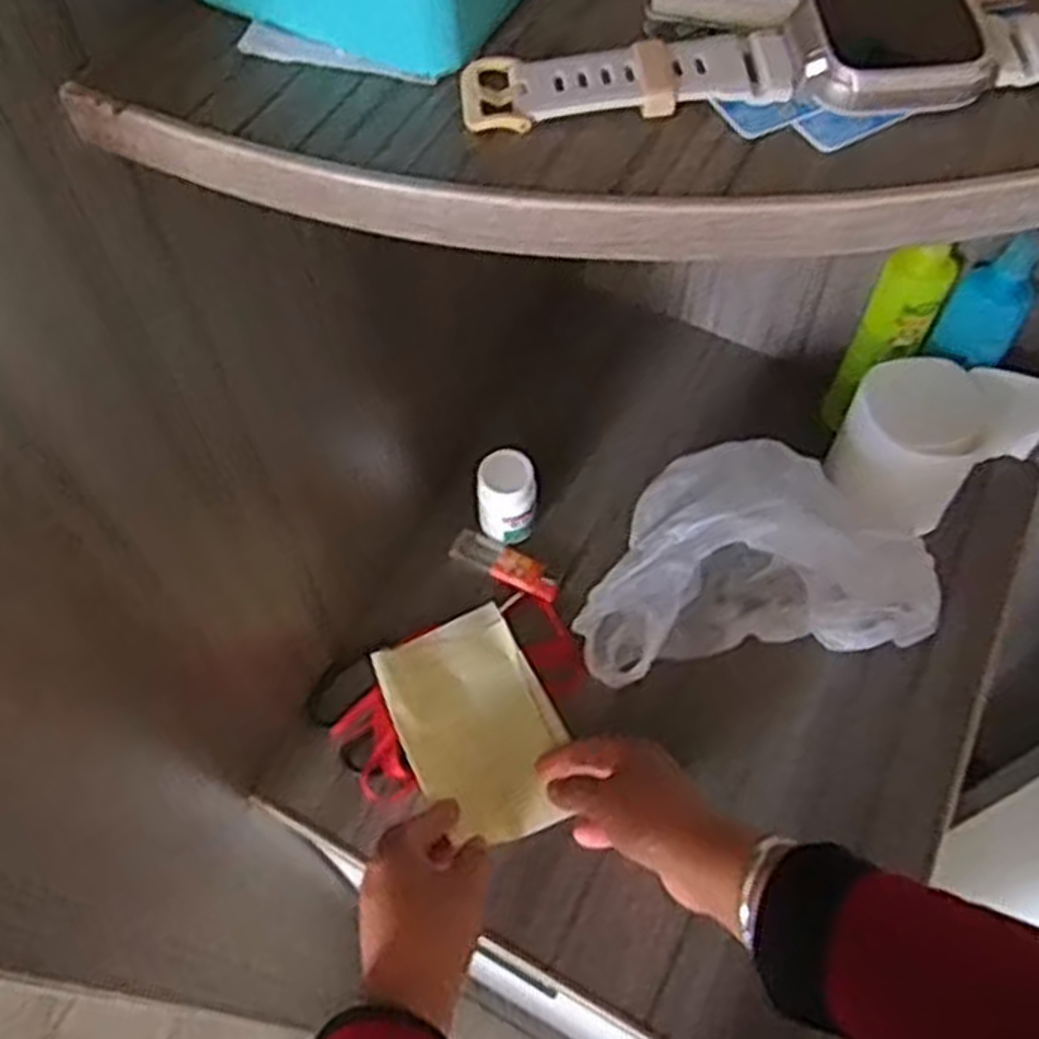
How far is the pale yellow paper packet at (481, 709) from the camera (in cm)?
62.6
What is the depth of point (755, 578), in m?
0.594
